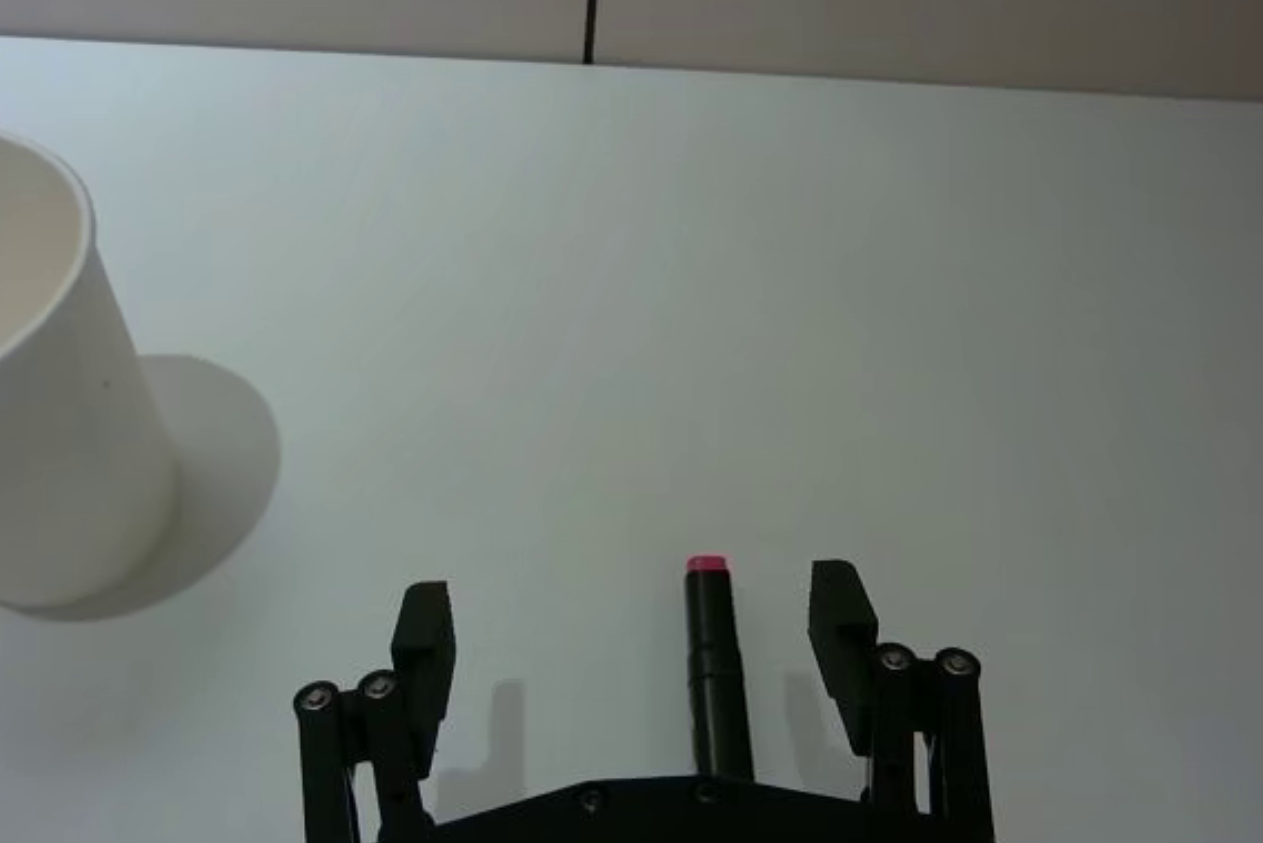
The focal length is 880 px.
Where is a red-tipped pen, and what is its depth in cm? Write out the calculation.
Position in the image: (714, 666)
Endpoints: (687, 671), (740, 668)
Span in the image = √((740 - 687)² + (671 - 668)²) = 53 px
Actual span ≈ 1.5 cm
Depth = focal length · actual span / span in the image = 880 · 1.5 / 53 = 24.9 cm
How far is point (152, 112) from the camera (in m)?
0.386
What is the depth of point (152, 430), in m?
0.252
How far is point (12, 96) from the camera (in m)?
0.384
